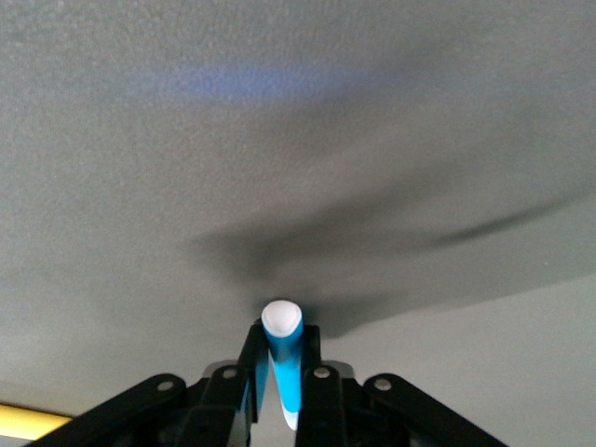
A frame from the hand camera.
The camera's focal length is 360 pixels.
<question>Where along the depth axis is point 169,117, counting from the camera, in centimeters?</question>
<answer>8.0 cm</answer>
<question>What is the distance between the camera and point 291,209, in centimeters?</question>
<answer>10.1 cm</answer>
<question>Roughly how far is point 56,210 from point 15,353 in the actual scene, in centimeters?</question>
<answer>10.6 cm</answer>
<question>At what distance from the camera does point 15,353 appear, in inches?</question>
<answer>6.3 in</answer>
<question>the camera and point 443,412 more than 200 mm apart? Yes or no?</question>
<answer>no</answer>
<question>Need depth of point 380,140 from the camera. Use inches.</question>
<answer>3.4 in</answer>
